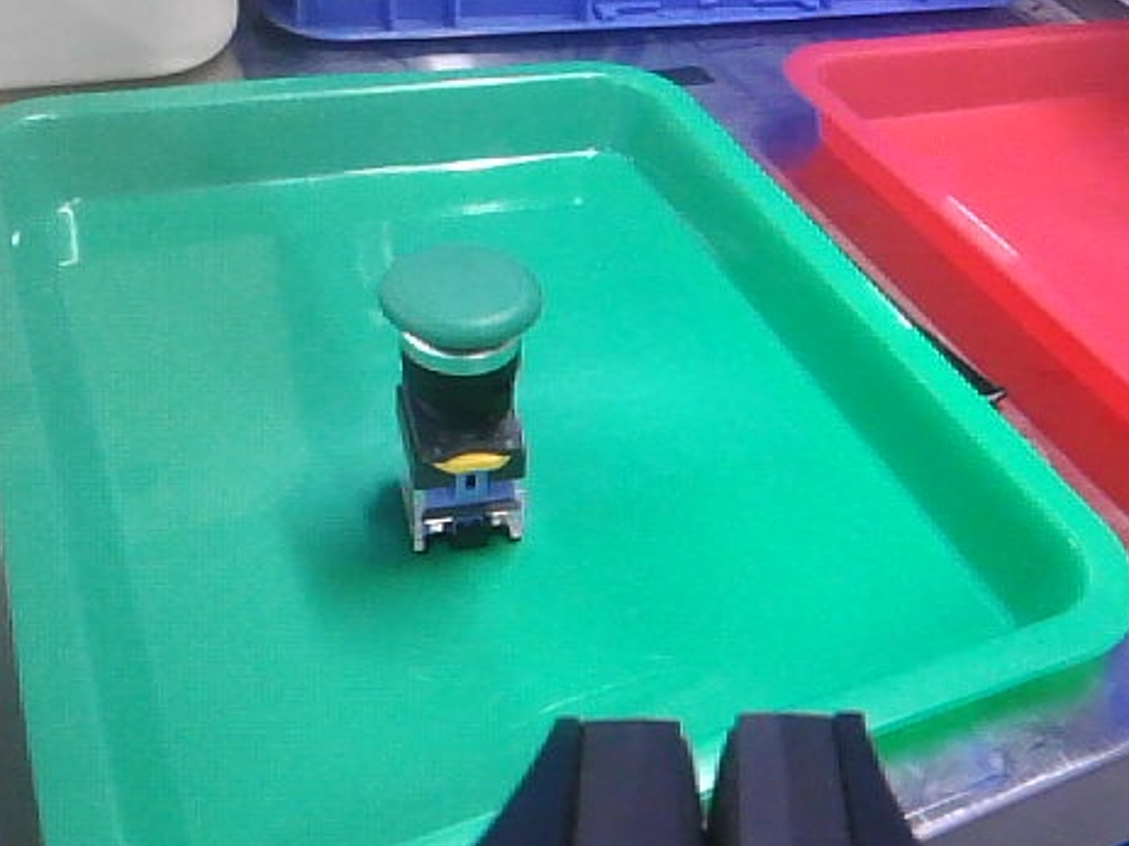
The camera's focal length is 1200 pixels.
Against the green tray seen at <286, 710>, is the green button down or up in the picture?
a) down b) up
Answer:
b
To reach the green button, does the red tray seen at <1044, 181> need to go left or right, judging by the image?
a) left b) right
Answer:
a
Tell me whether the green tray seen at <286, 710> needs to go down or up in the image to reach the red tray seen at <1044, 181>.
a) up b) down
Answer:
a
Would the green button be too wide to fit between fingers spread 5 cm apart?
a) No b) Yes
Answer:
a
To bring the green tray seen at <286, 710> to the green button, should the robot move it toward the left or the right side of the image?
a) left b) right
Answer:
b
